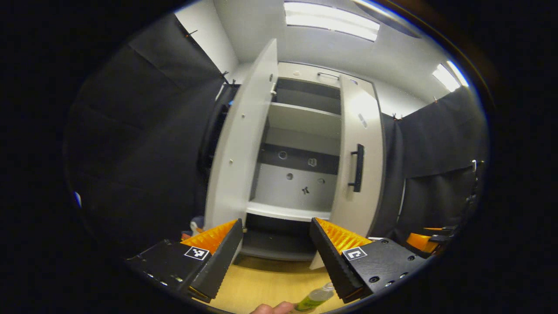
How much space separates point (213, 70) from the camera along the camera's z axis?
0.837 m

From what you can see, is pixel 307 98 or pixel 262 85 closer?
pixel 262 85

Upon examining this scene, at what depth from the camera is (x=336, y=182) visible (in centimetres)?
67.2

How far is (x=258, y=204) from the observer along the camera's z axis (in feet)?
1.684

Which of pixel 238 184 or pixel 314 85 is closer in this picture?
pixel 238 184

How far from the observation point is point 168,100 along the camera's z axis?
1.722 ft

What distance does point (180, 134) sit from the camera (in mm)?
699

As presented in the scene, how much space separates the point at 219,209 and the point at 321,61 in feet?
7.333

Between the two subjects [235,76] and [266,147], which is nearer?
[266,147]

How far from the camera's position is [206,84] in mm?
821

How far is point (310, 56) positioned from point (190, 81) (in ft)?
5.505

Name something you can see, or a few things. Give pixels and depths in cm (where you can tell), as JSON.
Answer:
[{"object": "cabinet", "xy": [301, 144], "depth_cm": 70.5}, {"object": "bottle", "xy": [314, 298]}]

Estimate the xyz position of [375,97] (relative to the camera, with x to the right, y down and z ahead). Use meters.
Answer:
(0.458, -0.327, 0.477)

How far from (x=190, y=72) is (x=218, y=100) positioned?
41.6 cm

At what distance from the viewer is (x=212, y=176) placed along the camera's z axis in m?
0.168

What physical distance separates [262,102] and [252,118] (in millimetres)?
102

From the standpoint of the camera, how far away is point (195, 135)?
2.775 ft

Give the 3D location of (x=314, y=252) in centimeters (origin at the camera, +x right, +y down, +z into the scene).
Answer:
(14.7, 43.3, 43.0)
